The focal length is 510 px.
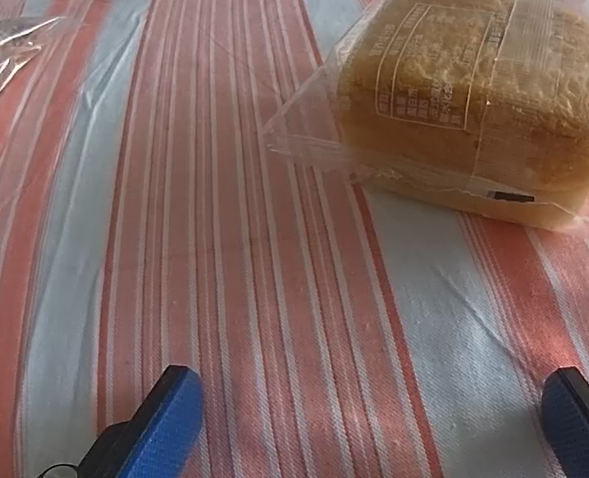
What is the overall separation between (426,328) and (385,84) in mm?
62

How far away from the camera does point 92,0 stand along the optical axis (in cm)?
27.7

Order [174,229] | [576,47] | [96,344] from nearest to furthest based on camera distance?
[576,47], [96,344], [174,229]

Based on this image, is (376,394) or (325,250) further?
(325,250)

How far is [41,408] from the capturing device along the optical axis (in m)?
0.125

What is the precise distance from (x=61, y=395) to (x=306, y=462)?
0.231 ft

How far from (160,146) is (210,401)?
0.099 metres

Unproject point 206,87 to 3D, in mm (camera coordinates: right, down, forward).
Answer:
(-37, -61, 199)

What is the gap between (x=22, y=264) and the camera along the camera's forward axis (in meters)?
0.156

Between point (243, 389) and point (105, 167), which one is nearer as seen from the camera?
point (243, 389)

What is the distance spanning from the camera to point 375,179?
151 mm

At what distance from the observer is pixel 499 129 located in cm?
11.1

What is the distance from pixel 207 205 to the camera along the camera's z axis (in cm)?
16.0

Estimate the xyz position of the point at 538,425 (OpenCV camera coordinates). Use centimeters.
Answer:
(5.7, 4.5, 10.5)

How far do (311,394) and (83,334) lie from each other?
6.9 centimetres

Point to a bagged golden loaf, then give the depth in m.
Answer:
[477,92], 0.111 m

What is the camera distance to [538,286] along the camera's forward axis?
12.7cm

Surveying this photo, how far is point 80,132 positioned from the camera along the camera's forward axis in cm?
19.4
